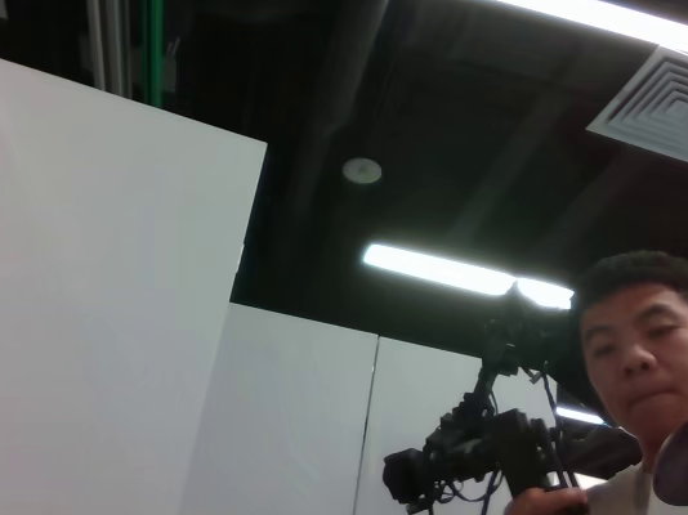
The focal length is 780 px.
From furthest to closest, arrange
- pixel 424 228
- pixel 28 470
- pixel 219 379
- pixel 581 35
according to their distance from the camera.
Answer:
1. pixel 424 228
2. pixel 581 35
3. pixel 219 379
4. pixel 28 470

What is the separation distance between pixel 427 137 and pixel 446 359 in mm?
2160

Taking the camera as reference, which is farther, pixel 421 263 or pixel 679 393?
pixel 421 263

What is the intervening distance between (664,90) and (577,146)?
0.487 m

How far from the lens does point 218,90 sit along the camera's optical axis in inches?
138.28

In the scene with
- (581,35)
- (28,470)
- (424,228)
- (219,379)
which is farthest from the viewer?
(424,228)

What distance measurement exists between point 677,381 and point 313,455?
2.514 ft

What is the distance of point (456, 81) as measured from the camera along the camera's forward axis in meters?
3.341

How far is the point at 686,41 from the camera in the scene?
112.83 inches

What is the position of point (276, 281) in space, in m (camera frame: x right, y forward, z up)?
(-0.387, 4.467, -0.137)

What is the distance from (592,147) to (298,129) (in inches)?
50.70

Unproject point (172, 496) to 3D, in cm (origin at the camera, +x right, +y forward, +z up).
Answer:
(-18.8, 85.2, -26.2)

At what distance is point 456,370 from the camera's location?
5.388ft

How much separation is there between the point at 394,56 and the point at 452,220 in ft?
3.675

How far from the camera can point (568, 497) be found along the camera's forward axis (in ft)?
2.444

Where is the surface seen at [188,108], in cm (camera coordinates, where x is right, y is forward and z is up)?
(-71.3, 359.6, 68.4)

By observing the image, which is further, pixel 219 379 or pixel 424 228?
pixel 424 228

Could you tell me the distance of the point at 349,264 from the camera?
14.490 feet

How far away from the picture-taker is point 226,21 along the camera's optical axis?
3.178 metres

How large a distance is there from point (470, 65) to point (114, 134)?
97.06 inches

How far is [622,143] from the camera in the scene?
11.080ft

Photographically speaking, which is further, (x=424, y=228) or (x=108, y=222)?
(x=424, y=228)

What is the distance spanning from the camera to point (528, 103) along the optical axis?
334.1cm
